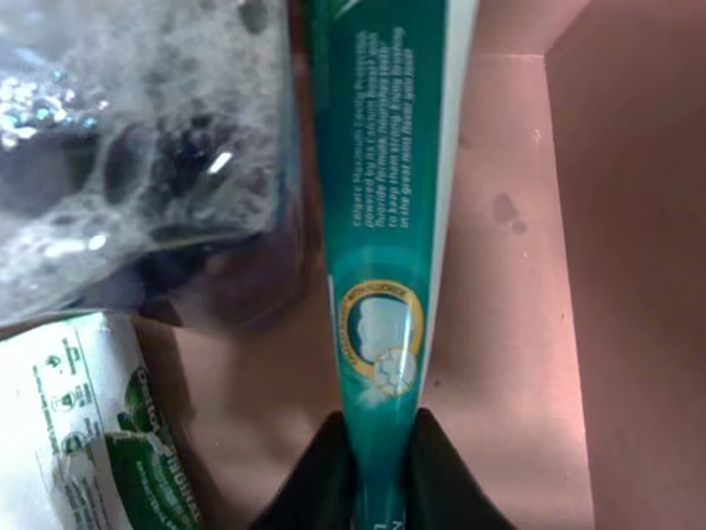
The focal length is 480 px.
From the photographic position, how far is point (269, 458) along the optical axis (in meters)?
0.129

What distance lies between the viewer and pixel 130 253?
1.64 inches

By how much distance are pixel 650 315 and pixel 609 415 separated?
0.034 metres

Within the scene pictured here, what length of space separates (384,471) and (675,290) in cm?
7.6

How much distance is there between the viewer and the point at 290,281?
0.435 feet

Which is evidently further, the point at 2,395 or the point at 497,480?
the point at 497,480

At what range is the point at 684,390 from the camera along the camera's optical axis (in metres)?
0.101

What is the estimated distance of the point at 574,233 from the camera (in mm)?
139

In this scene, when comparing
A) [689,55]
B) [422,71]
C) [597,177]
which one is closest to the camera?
[422,71]

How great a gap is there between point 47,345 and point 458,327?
101mm

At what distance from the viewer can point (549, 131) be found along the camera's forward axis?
0.485 ft

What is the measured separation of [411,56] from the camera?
61 millimetres

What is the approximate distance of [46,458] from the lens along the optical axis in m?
0.095

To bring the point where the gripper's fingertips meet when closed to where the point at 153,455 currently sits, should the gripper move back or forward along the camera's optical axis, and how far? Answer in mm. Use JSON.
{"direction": "forward", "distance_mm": 18}

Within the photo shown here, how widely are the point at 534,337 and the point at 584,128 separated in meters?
0.061

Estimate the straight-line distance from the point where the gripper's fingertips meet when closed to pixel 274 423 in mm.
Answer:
43

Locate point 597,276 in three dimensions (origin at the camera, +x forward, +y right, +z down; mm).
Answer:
(129, 68, 3)

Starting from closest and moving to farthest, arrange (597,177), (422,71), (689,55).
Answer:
(422,71) < (689,55) < (597,177)

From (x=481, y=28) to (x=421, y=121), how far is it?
0.309 ft

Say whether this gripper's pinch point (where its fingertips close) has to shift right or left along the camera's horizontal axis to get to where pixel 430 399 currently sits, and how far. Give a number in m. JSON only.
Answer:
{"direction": "right", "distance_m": 0.020}

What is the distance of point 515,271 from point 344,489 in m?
0.092

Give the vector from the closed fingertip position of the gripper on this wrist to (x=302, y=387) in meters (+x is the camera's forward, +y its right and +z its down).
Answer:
(0.036, -0.016, 0.000)

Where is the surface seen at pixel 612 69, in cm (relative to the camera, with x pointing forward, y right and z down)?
(11.8, 6.6, -4.9)

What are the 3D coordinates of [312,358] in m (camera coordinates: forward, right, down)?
(0.133, -0.011, 0.026)

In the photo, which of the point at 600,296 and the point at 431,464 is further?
the point at 600,296

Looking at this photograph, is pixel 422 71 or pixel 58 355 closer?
pixel 422 71

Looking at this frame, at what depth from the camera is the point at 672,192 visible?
0.101m
